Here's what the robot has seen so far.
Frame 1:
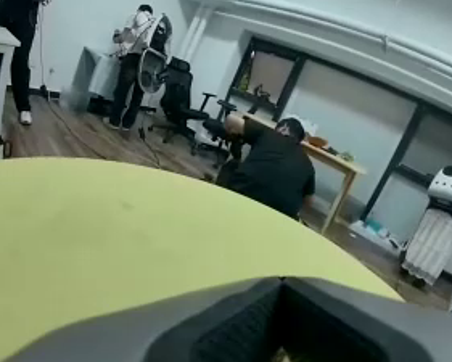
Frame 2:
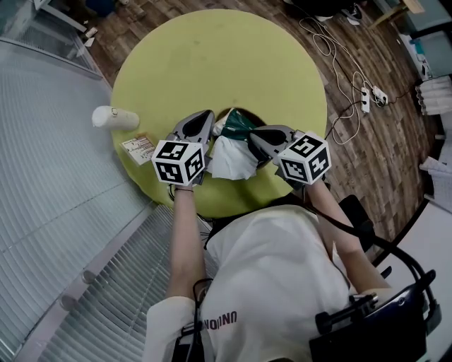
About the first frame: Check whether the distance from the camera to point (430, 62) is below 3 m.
yes
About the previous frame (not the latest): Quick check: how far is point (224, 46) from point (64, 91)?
2.11 m
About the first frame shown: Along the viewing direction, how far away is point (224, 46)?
3.11 m
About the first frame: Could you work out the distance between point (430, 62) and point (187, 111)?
2.67 m
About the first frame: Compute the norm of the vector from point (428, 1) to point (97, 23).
3.83 m
